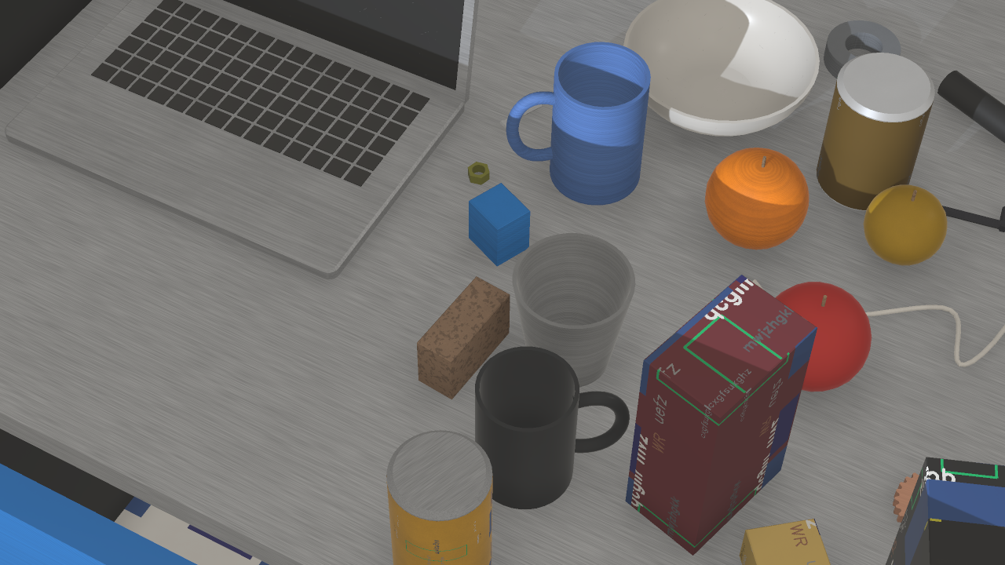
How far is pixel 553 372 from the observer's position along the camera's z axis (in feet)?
3.790

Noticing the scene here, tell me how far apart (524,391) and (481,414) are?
71 mm

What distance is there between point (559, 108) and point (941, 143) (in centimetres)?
33.5

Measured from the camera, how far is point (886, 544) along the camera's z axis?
116.5 cm

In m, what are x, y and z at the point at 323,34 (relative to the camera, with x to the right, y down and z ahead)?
(-0.152, -0.210, 1.439)

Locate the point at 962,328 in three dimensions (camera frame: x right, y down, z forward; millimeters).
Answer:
(347, 35, 1282)

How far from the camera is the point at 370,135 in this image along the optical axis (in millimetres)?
1383

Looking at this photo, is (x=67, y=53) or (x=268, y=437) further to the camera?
(x=67, y=53)

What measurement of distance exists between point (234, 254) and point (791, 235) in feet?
1.413

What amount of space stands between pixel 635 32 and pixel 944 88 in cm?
26.2

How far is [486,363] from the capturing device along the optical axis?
3.731 ft

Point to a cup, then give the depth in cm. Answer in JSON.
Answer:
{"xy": [574, 297], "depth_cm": 125.9}

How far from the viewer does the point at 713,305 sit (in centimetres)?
107.9

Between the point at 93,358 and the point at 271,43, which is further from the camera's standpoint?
the point at 271,43

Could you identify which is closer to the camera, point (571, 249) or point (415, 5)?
point (571, 249)

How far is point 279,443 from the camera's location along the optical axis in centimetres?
121.1

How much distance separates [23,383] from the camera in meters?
1.241

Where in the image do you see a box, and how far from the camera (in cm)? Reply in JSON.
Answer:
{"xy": [463, 337], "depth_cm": 121.1}

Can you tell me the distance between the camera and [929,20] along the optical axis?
4.904 ft
